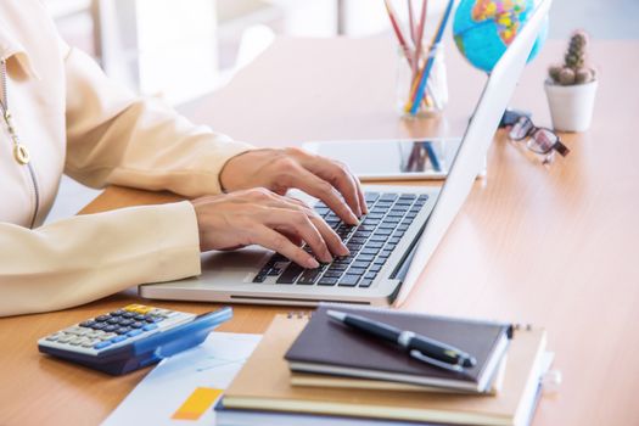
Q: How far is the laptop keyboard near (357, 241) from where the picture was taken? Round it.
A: 1.85 m
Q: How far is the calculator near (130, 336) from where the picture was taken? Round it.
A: 1.61 m
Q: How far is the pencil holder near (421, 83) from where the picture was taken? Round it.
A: 2.42 m
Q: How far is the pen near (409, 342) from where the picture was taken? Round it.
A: 1.43 m
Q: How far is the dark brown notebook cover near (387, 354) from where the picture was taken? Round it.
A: 1.44 m
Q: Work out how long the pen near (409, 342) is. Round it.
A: 0.13 m
